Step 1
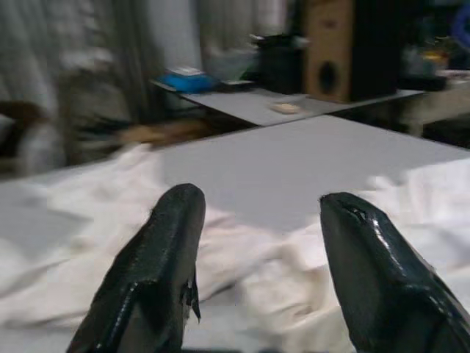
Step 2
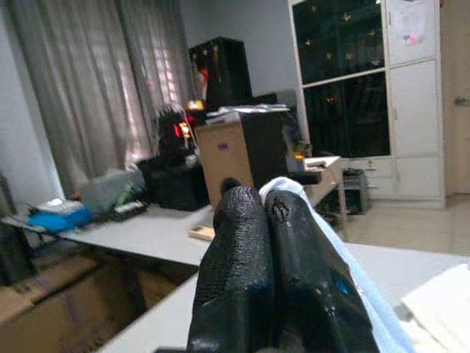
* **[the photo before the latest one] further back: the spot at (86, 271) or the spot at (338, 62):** The spot at (338, 62)
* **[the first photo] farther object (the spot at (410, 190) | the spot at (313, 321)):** The spot at (410, 190)
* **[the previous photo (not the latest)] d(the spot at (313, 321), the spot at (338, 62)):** 36.4in
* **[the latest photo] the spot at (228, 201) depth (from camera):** 3.4in
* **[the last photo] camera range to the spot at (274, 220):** 3.1in
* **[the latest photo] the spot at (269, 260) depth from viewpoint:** 2.5in
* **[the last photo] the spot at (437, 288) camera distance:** 19.5in
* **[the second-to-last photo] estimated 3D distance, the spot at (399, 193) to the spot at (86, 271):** 17.2in
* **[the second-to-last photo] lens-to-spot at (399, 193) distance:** 17.5in
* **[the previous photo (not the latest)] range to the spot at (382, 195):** 16.8in
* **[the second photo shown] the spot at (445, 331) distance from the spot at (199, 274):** 20.3in
